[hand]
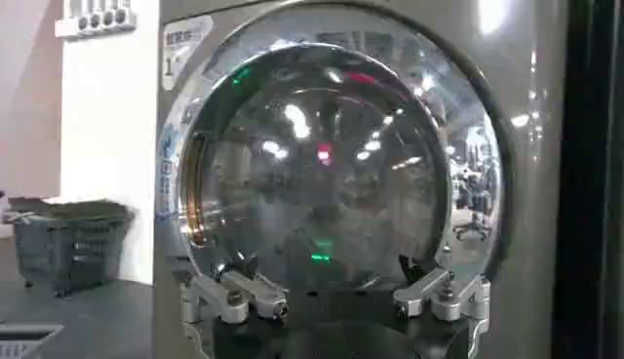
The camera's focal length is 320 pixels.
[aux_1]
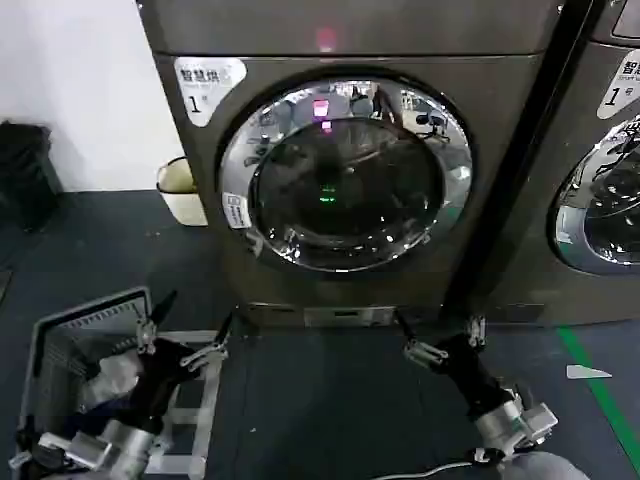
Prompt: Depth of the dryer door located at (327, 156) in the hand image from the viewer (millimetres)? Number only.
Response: 500

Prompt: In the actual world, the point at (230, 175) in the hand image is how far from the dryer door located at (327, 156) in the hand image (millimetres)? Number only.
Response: 180

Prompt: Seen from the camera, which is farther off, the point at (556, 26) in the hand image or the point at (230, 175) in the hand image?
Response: point at (230, 175) in the hand image

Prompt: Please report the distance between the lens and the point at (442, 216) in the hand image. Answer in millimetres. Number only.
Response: 439

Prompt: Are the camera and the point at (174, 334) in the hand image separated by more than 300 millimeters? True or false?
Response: True.

